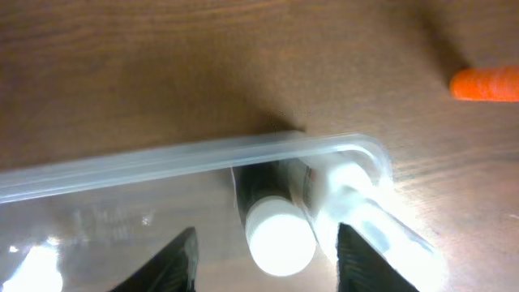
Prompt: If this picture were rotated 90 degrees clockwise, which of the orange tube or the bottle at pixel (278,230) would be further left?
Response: the bottle

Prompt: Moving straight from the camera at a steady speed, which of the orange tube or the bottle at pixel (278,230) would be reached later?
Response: the orange tube

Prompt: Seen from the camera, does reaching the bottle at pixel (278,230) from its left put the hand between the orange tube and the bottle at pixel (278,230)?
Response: no

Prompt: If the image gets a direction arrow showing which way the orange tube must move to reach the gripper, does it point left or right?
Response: left

